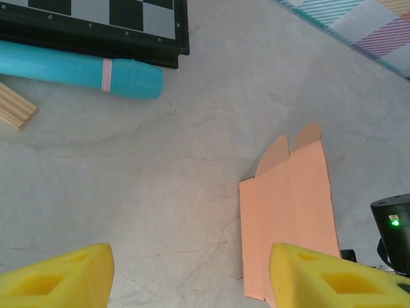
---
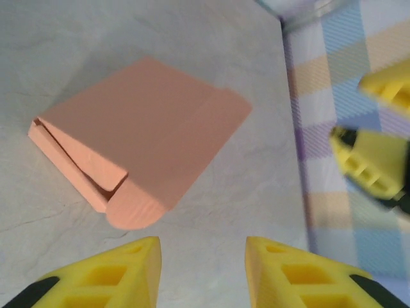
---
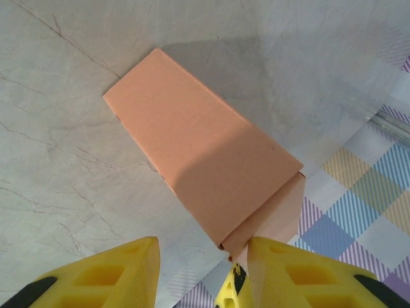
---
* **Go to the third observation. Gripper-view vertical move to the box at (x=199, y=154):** Up.
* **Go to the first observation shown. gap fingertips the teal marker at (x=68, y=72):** 26.0 centimeters.
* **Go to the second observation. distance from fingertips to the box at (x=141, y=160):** 11.1 centimeters.
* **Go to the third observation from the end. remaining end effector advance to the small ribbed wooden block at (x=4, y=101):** 19.6 centimeters.
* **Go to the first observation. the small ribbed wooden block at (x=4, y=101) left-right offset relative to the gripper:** Left: 18.7 centimeters.
